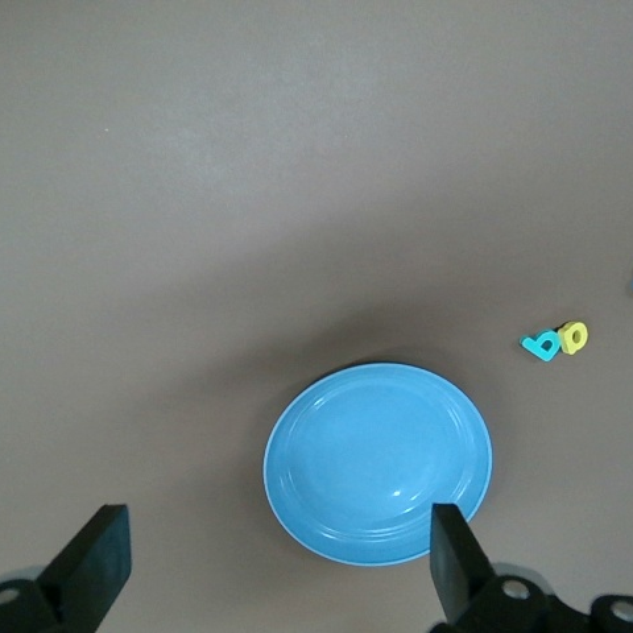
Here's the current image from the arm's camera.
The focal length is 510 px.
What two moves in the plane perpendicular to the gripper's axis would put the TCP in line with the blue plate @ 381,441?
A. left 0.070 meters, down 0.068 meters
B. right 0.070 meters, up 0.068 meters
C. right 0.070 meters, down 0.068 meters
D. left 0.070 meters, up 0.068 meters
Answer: C. right 0.070 meters, down 0.068 meters
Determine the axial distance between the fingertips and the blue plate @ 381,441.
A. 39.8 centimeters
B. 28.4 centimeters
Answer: B. 28.4 centimeters
